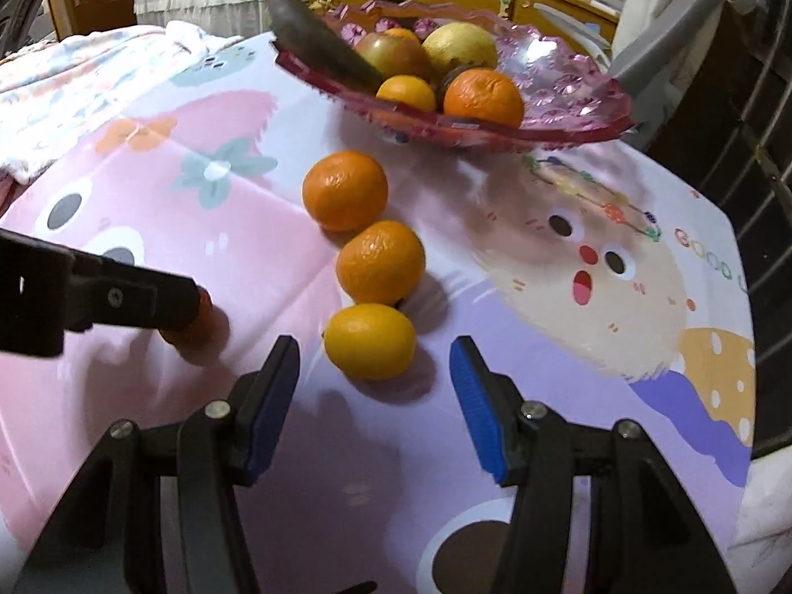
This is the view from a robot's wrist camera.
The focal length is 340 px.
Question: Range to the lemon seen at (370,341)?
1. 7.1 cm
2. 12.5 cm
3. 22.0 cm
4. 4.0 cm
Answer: 2.

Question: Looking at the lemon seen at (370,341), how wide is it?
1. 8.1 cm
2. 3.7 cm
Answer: 2.

